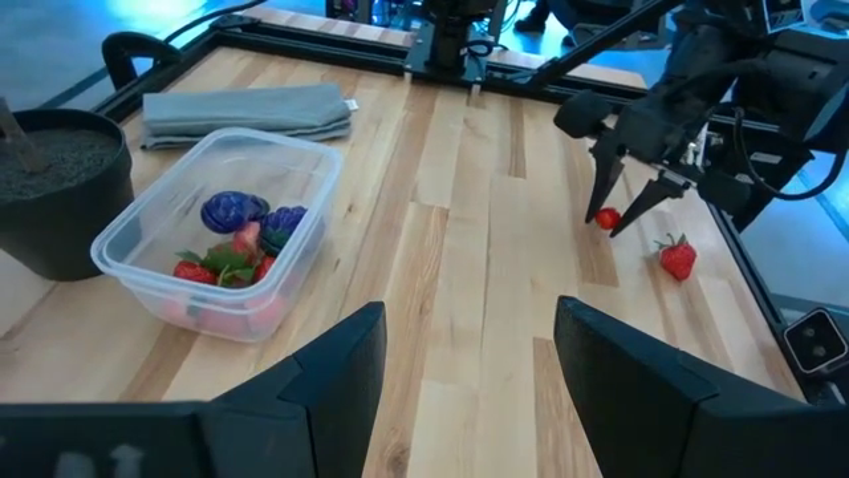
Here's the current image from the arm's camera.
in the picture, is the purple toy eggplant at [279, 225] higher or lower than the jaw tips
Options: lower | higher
higher
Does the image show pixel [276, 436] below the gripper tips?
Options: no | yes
yes
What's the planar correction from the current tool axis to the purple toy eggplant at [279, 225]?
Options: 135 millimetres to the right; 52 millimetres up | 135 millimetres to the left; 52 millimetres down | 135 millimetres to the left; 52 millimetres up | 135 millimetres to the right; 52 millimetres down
135 millimetres to the left; 52 millimetres down
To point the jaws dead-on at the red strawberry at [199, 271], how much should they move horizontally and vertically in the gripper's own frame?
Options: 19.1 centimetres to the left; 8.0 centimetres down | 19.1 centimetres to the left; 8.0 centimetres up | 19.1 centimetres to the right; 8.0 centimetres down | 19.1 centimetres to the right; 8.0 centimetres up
19.1 centimetres to the left; 8.0 centimetres down
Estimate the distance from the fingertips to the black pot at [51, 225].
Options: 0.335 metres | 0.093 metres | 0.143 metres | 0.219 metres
0.335 metres
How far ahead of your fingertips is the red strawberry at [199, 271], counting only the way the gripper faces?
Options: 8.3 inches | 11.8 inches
8.3 inches
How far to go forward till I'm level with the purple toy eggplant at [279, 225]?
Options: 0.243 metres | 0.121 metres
0.243 metres
